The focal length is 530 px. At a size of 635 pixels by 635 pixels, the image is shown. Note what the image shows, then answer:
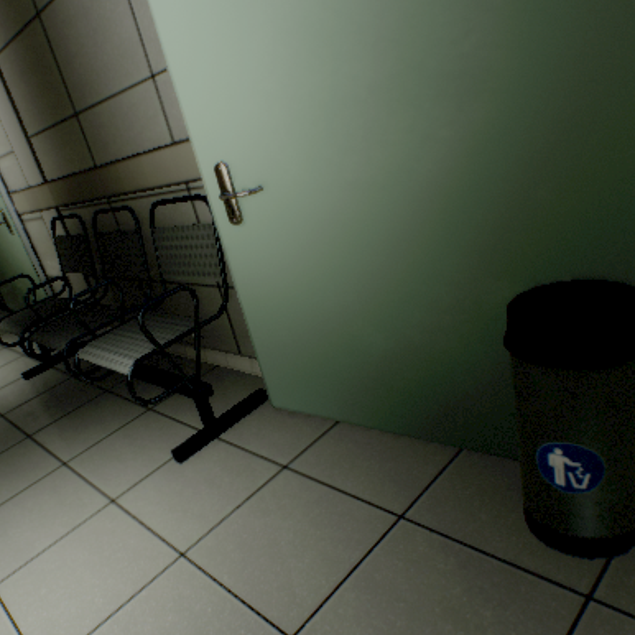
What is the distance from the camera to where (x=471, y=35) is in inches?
50.8

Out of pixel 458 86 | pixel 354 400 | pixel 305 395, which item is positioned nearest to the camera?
pixel 458 86

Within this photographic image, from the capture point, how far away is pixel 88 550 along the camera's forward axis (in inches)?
67.8

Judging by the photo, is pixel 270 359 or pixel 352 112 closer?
pixel 352 112

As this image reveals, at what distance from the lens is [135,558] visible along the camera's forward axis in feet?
5.40

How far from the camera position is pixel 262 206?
1846 mm

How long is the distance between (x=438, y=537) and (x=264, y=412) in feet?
3.38

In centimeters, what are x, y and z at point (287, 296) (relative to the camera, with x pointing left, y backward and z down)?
(13, -197, -7)

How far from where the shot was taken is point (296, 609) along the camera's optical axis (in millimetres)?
1377

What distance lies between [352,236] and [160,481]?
1.22 meters

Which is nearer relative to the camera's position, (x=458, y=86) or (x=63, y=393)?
(x=458, y=86)

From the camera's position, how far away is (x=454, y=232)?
1.51 meters

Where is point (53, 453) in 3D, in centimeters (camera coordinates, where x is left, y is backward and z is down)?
(131, -240, 67)

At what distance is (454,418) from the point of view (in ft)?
5.85

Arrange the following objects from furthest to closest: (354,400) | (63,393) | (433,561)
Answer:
(63,393) > (354,400) > (433,561)

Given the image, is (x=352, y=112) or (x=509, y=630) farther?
(x=352, y=112)

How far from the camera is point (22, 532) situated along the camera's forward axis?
1.88 meters

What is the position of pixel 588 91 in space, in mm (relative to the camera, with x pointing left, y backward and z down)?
(-541, -1223, -459)

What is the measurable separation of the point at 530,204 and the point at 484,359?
1.53 feet

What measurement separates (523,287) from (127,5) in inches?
75.4

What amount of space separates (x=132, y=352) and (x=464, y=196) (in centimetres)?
139

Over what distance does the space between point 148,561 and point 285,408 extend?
87cm

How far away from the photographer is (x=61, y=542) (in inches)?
70.3
